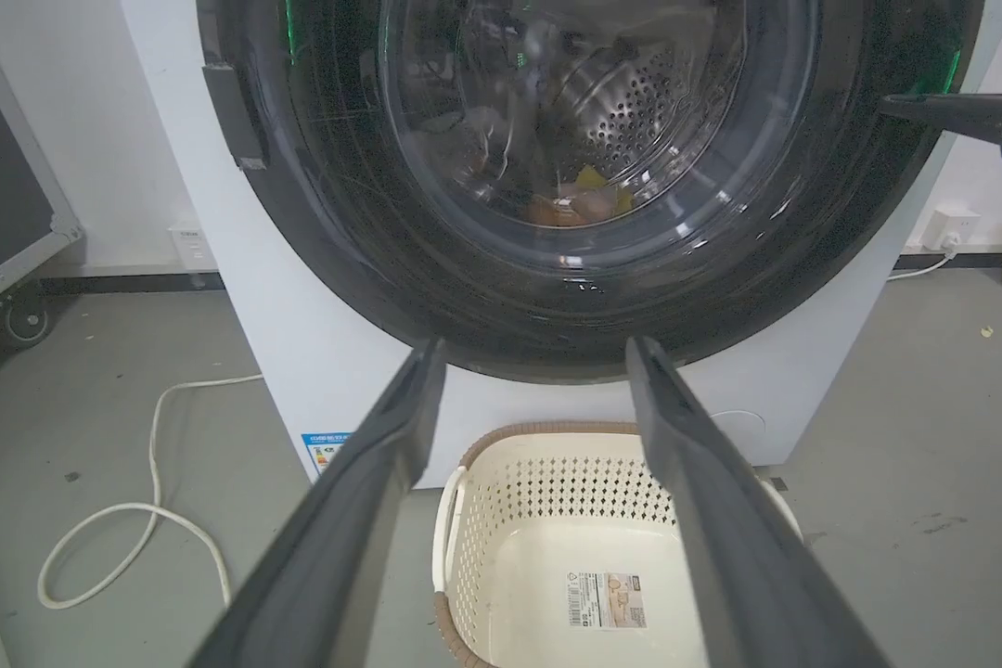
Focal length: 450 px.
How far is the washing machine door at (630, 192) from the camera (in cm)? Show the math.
Physical size ≈ 47.5 cm
Endpoints: (255, 192), (907, 192)
Apparent size = 907 - 255 = 652 px
Distance = focal length · physical size / apparent size = 450 · 47.5 / 652 = 32.8 cm
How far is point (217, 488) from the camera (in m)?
0.596
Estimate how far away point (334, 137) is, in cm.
30.6
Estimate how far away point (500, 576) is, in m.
0.510
